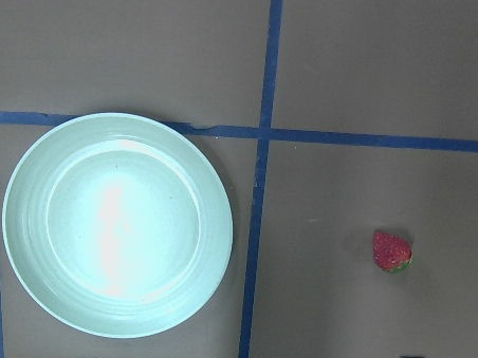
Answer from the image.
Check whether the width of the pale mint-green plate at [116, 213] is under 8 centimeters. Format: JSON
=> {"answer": false}
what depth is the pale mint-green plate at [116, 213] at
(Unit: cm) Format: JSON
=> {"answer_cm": 43.4}
